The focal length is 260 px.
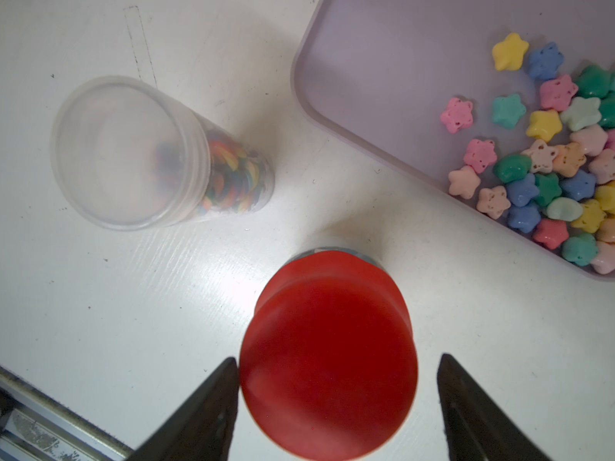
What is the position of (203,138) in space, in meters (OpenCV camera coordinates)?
(-0.045, -0.038, 0.118)

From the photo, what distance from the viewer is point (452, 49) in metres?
0.189

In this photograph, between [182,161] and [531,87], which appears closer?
[182,161]

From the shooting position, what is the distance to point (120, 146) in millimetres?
107

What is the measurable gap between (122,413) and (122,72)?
283 mm

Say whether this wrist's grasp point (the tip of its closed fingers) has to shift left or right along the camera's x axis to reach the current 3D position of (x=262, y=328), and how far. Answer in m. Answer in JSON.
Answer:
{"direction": "left", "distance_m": 0.026}

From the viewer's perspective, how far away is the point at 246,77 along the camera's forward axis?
0.705 feet

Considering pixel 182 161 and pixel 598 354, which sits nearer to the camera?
pixel 182 161

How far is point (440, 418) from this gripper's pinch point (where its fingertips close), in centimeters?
19.6

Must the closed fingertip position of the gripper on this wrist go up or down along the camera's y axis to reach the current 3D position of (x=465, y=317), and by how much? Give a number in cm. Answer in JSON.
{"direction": "down", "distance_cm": 2.0}

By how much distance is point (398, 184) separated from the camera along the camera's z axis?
0.677 feet

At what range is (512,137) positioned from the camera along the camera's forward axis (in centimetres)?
18.8

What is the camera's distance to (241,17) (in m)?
0.211

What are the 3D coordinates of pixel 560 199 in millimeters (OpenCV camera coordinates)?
(191, -21, 175)

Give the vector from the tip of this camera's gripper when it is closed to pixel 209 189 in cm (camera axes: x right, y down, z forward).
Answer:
(-5.6, -6.7, 3.2)

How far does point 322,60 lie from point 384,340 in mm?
200

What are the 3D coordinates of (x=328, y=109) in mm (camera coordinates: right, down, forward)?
(18, -91, 206)

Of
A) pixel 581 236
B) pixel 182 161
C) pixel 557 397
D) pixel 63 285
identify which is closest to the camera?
pixel 182 161

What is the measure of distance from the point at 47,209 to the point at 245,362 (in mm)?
263

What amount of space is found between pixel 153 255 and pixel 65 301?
93mm

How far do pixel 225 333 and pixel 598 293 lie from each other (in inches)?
12.56

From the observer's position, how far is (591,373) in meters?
0.198

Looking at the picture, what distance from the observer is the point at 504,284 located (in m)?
0.202

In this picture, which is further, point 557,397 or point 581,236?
point 557,397

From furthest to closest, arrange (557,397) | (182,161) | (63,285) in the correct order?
(63,285) → (557,397) → (182,161)

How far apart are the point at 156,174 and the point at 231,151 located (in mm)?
49

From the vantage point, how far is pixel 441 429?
0.221 m
